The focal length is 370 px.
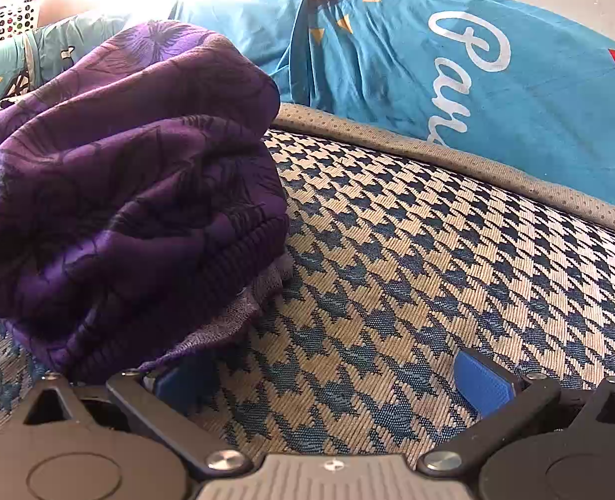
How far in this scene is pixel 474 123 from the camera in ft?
1.019

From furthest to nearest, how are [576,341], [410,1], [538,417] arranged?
1. [410,1]
2. [576,341]
3. [538,417]

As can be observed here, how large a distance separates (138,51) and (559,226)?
0.351 meters

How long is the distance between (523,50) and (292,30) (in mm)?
243

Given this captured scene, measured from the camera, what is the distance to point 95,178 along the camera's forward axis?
130mm

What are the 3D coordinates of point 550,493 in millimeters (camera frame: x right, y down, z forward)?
(36, 37, 38)

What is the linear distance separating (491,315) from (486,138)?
21.2cm

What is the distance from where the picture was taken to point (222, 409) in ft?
0.437

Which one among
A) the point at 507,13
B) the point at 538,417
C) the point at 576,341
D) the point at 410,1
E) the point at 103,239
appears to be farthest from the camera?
the point at 410,1

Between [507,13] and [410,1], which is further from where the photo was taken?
[410,1]

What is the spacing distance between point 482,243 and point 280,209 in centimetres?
12.5

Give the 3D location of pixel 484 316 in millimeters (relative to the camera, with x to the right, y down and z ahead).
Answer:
(88, 32, 167)

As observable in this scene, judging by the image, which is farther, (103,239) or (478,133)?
(478,133)

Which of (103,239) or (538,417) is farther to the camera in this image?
(103,239)

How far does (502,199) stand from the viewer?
10.33 inches

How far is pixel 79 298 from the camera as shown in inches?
4.83

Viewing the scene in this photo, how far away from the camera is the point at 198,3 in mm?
407

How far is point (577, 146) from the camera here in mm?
267

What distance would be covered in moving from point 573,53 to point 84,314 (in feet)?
1.367

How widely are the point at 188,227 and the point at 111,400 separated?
0.270 ft

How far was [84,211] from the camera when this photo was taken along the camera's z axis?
0.420ft

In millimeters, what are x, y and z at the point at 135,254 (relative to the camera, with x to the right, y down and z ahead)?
(-63, 1, 127)

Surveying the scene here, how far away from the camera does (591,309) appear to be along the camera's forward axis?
6.57 inches
